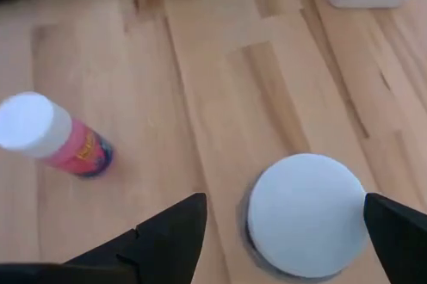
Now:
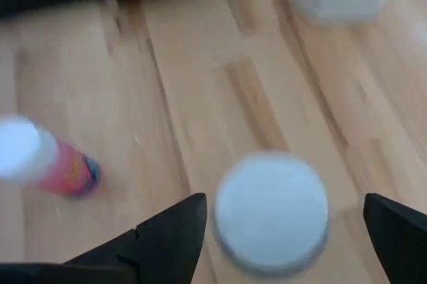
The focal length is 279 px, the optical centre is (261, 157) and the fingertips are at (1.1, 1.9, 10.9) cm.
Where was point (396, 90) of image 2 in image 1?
[422, 80]
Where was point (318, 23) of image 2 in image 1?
[342, 5]
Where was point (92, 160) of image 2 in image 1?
[106, 140]
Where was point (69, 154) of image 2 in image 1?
[83, 133]
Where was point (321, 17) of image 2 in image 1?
out of view
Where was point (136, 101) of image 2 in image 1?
[151, 82]
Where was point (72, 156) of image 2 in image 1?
[86, 134]
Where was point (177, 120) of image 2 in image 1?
[193, 103]
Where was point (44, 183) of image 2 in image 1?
[57, 160]
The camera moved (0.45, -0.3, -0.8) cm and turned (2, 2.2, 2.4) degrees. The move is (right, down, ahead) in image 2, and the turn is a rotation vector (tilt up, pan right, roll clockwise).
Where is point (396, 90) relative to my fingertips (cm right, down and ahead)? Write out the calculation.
Same point in image 1: (422, 80)
Lens distortion: small
Without the rotation = (422, 80) rotated by (-2, -2.2, -2.4) degrees = (404, 86)
Parallax in x = 404 - 396 = 8 px, too small to triangulate
Depth ≈ 27.9 cm
Right of the camera = (x - centre x) · depth / focal length = (396 - 261) · 27.9 / 279 = 13.5 cm
Down from the camera = (y - centre y) · depth / focal length = (90 - 157) · 27.9 / 279 = -6.7 cm
Offset = (right, down, depth) - fingertips = (13.5, -6.7, 27.9) - (1.1, 1.9, 10.9) = (12.4, -8.6, 17.0) cm
Is that point where the fingertips would close? no
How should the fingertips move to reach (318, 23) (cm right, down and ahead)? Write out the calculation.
Same point in image 1: (342, 5)
Lens distortion: small
Without the rotation = (342, 5) rotated by (-2, -2.2, -2.4) degrees = (323, 16)
Parallax in y = 16 - 23 = -7 px, too small to triangulate
Depth ≈ 30.7 cm
Right of the camera = (x - centre x) · depth / focal length = (318 - 261) · 30.7 / 279 = 6.3 cm
Down from the camera = (y - centre y) · depth / focal length = (23 - 157) · 30.7 / 279 = -14.7 cm
Offset = (right, down, depth) - fingertips = (6.3, -14.7, 30.7) - (1.1, 1.9, 10.9) = (5.2, -16.6, 19.8) cm
Is that point where the fingertips would close? no
